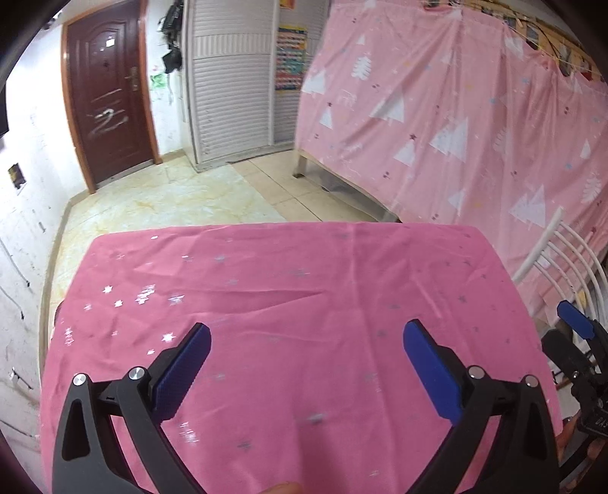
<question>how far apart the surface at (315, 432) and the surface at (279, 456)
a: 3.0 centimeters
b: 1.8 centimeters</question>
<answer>a</answer>
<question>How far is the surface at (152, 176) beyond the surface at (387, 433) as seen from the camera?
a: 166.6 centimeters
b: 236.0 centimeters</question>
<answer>a</answer>
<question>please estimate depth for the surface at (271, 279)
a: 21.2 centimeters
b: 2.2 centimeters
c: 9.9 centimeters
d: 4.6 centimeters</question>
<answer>a</answer>
